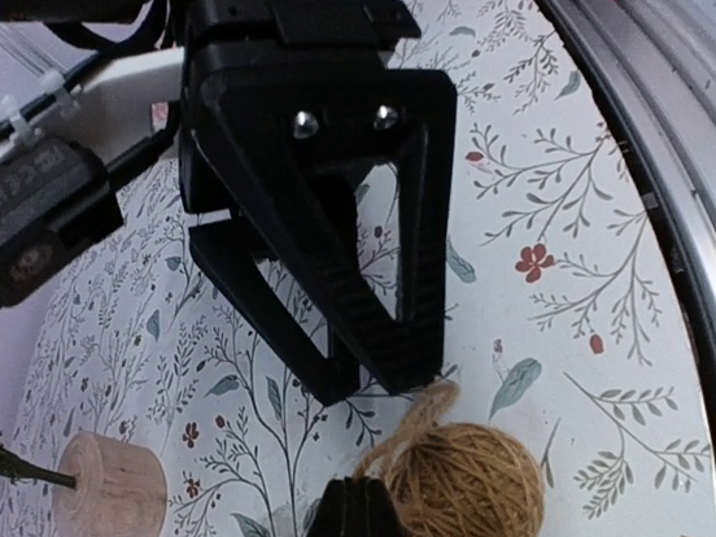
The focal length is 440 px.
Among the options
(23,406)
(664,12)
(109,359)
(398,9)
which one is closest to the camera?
(398,9)

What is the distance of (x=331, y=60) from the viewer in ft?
0.32

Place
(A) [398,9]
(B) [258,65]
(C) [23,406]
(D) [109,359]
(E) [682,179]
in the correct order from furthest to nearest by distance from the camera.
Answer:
(C) [23,406], (D) [109,359], (E) [682,179], (A) [398,9], (B) [258,65]

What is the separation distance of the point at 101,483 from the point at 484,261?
0.811 ft

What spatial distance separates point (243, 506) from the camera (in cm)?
21.0

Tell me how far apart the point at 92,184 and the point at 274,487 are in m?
0.17

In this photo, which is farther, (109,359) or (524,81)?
(109,359)

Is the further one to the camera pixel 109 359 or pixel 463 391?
pixel 109 359

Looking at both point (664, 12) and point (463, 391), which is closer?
point (463, 391)

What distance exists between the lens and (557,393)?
158 millimetres

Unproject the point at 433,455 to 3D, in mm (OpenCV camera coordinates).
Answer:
(23, 56, 124)

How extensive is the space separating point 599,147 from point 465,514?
183mm

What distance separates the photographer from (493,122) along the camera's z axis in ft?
0.81

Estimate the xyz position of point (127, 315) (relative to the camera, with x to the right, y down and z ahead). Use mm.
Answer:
(-217, 44, 378)

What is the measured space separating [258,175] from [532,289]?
0.462ft

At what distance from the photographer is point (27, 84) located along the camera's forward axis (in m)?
0.59

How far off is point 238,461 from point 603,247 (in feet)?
0.72

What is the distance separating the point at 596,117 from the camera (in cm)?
20.7

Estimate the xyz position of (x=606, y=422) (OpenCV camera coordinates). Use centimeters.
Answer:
(9.4, 5.8, 14.2)

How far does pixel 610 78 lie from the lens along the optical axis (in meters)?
0.21

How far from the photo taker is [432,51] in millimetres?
316

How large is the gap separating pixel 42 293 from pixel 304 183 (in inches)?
26.63

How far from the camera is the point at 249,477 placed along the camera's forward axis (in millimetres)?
218
